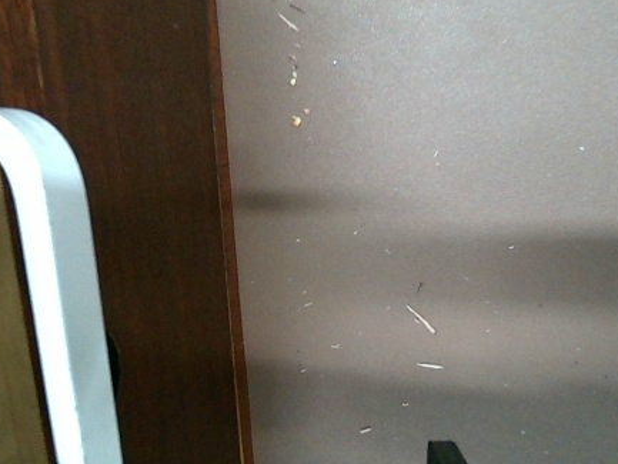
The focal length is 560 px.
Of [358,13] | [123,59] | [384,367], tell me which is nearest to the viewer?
[123,59]

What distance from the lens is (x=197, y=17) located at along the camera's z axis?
9.32 inches

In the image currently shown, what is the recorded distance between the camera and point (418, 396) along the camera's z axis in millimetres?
255

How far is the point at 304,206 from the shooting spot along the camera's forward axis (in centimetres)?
25.6

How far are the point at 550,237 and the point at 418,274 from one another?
0.182 feet

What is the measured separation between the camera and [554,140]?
0.217 meters

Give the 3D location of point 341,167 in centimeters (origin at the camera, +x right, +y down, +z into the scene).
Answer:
(1.4, -2.8, 24.7)

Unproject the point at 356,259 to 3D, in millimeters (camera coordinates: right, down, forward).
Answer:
(21, 12, 253)

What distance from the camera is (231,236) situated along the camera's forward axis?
0.880 ft

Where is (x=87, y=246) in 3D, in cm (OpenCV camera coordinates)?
(-4.7, 0.3, 11.7)

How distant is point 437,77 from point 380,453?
0.176m

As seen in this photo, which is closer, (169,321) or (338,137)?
(169,321)

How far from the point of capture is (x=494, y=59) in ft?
0.718

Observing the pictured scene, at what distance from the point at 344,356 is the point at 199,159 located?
11.4 cm

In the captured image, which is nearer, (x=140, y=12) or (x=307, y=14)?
(x=140, y=12)

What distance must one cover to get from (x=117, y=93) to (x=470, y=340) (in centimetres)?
17.4

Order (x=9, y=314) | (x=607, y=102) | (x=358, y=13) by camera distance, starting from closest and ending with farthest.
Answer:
1. (x=9, y=314)
2. (x=607, y=102)
3. (x=358, y=13)

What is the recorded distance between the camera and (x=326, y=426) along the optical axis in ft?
0.897

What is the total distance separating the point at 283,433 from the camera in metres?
0.282

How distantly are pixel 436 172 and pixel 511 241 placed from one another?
0.139 feet

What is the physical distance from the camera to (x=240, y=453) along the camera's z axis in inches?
10.90

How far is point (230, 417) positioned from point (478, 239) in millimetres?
144
